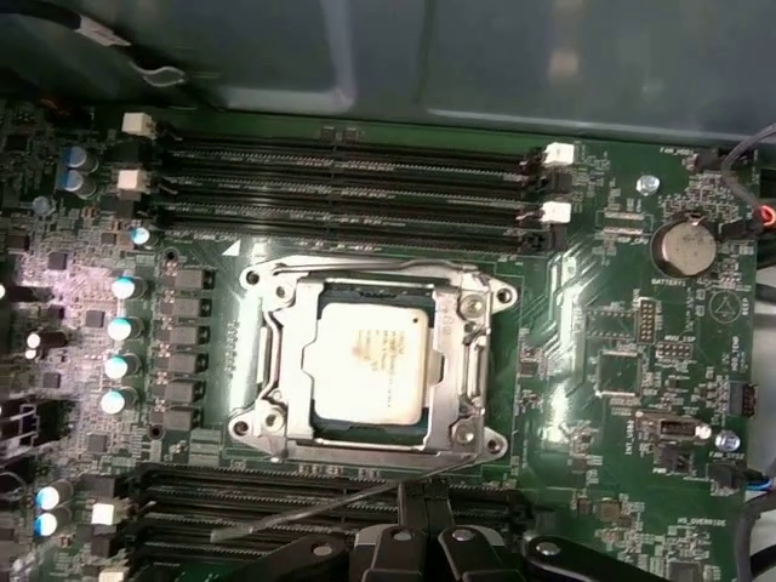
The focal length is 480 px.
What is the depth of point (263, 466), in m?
0.18
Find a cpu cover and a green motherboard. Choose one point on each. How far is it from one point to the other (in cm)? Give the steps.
Cpu cover: at (466, 353), depth ≈ 17.3 cm
Green motherboard: at (605, 363), depth ≈ 17.9 cm
Gap across the image ≈ 5.4 cm
Depth gap = 17.9 - 17.3 = 0.6 cm
Distance = √(gap across the image² + depth gap²) = √(5.4² + 0.6²) = 5.4 cm
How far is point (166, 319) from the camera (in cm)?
17.8
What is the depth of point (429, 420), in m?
0.17
